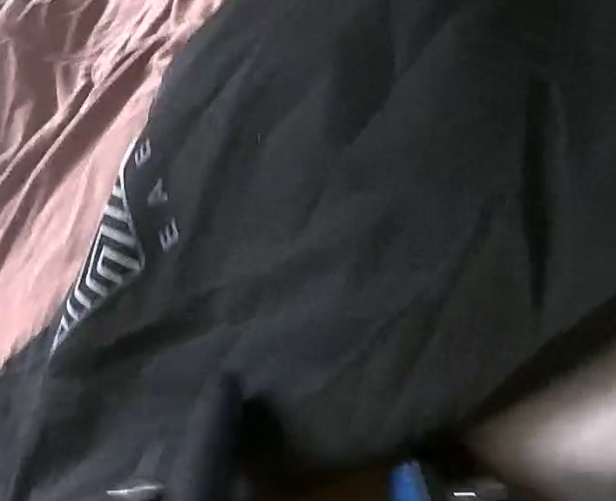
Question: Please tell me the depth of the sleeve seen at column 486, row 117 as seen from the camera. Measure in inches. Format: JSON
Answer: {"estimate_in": 5.0}

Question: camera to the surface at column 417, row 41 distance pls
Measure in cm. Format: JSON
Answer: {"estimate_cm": 14.6}

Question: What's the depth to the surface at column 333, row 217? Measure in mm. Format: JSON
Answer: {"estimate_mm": 144}

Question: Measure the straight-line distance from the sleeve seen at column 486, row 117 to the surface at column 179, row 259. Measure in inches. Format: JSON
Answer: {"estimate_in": 3.8}

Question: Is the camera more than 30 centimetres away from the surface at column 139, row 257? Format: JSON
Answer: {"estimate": false}

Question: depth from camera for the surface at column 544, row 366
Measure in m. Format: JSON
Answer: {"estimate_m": 0.105}

